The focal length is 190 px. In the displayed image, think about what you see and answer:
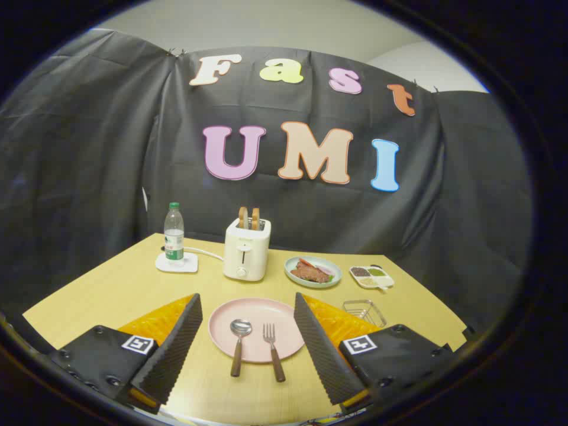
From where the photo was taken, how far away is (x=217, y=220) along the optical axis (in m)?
0.898

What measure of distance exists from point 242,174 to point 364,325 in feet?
2.818

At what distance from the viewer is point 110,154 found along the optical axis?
58.0cm

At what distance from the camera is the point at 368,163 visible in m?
0.894

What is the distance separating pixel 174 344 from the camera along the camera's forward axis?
62mm

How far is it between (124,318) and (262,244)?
0.408m

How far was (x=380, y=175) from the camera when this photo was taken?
908mm

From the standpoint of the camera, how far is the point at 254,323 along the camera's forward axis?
13.59 inches

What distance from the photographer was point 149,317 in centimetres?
7.7

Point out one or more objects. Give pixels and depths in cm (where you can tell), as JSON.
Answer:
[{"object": "white square coaster", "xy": [176, 262], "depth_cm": 50.3}, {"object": "round pink plate", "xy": [257, 316], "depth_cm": 36.7}, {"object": "white two-slot toaster", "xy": [247, 249], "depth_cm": 49.0}, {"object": "clear wire cutlery holder", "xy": [364, 313]}, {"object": "brown wooden handle", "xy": [238, 346], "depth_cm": 25.6}, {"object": "matching handle", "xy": [275, 357], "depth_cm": 23.8}]

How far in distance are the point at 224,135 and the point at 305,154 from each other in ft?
1.275

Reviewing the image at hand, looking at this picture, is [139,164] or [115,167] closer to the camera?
[115,167]

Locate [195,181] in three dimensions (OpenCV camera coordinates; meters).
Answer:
(-0.418, -0.176, 0.849)

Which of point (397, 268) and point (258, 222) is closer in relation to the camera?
point (258, 222)

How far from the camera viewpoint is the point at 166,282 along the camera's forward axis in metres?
0.420

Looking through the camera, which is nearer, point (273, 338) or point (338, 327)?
point (338, 327)

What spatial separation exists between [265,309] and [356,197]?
747 mm

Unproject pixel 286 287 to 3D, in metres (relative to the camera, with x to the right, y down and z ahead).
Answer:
(0.012, 0.246, 0.525)
